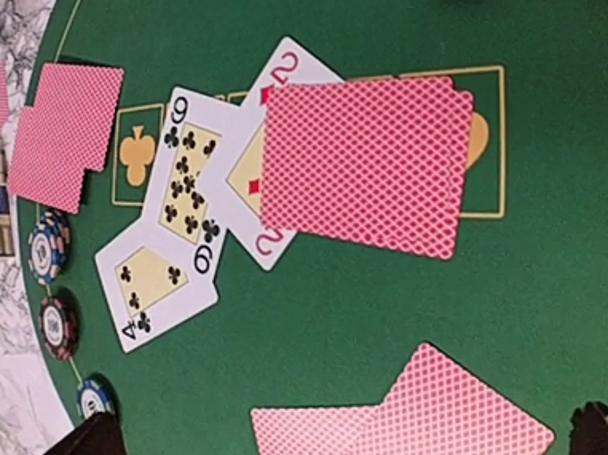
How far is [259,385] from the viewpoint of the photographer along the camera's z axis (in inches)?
9.93

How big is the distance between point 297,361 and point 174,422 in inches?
3.80

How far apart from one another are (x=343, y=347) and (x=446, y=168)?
0.085 m

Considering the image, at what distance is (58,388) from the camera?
0.359 meters

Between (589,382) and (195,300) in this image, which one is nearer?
(589,382)

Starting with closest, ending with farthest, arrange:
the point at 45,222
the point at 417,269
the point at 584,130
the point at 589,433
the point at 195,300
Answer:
1. the point at 589,433
2. the point at 584,130
3. the point at 417,269
4. the point at 195,300
5. the point at 45,222

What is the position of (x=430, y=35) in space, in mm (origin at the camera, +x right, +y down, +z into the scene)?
(49, -74, 202)

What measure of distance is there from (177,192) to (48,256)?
122 millimetres

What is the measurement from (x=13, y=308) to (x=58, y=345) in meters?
0.097

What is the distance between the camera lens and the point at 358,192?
221mm

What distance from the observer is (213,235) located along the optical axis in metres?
0.266

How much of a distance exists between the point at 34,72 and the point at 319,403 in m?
0.324

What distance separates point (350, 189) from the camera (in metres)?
0.223

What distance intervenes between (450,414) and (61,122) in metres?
0.291

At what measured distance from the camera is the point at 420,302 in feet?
0.678

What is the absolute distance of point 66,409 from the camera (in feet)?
1.163

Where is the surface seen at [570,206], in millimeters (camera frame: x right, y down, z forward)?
(91, -6, 174)

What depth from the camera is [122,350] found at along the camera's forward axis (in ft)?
1.022

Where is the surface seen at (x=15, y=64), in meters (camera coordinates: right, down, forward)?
(-0.245, -0.130, 0.405)

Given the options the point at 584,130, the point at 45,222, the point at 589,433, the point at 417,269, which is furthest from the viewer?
the point at 45,222

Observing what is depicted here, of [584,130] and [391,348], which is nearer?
[584,130]

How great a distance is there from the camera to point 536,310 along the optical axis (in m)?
0.181

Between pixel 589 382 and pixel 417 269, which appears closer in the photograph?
pixel 589 382
